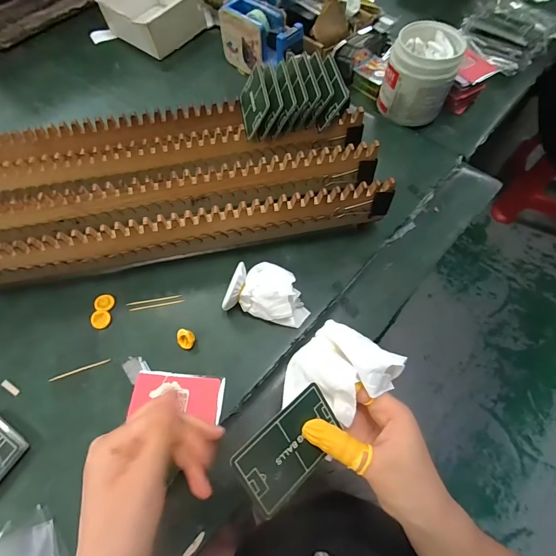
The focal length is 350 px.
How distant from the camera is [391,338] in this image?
3.631 feet

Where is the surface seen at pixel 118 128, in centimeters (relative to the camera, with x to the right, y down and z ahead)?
(-19.5, -18.3, 42.7)

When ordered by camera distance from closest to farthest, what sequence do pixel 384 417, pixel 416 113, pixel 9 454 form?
pixel 384 417, pixel 9 454, pixel 416 113

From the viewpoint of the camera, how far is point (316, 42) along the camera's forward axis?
1.775ft

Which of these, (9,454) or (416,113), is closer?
(9,454)

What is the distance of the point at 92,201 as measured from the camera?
37.6 centimetres

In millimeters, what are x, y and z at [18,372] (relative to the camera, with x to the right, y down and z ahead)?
(-267, 98, 359)

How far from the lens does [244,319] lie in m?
0.380

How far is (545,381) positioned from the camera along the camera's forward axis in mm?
1051

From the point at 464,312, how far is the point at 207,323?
1.048m

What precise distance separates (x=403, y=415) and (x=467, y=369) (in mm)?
965

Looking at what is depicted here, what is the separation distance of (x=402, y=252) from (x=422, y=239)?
0.107ft

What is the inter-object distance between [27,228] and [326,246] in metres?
0.344

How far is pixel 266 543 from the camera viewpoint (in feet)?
1.499

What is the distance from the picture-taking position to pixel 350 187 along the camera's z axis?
1.177 feet

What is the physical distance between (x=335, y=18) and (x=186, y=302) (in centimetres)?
49.7

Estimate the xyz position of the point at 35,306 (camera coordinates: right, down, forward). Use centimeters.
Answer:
(-27.3, 3.2, 39.2)

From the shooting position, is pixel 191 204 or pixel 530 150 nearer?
pixel 191 204

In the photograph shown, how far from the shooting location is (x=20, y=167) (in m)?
0.390

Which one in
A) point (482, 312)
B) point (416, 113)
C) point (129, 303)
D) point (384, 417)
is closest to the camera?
point (384, 417)

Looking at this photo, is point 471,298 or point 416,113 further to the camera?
point 471,298

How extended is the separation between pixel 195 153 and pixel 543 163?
1198mm

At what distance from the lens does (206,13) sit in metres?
0.606
